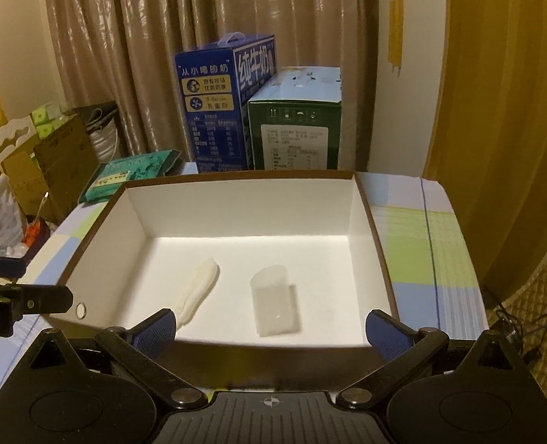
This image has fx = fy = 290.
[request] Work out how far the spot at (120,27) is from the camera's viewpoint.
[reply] 109.0 cm.
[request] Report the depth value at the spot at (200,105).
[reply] 38.5 cm.
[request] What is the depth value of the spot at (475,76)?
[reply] 38.6 cm.
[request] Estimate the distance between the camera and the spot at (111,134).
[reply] 130.2 cm.
